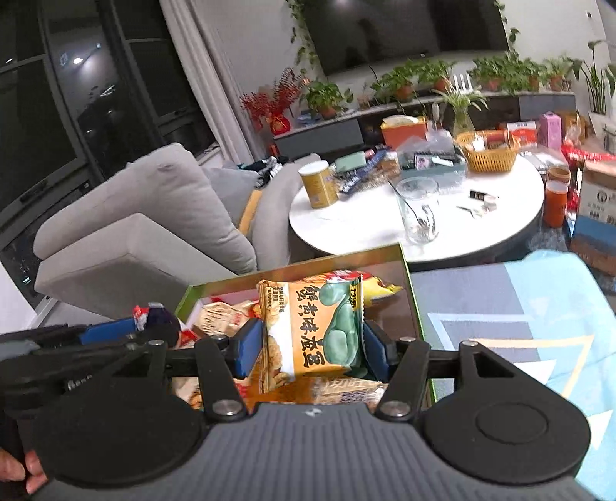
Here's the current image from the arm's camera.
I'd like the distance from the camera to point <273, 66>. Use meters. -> The depth is 1.919 m.
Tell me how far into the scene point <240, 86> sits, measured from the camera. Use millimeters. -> Its depth is about 2035 mm.
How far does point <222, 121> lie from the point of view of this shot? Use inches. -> It's roughly 76.3 in from the lens.
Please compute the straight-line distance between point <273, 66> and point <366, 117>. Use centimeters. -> About 86.4 cm apart.
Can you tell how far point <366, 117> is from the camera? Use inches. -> It's roughly 76.7 in from the lens.
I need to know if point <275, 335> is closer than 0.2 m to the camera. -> yes
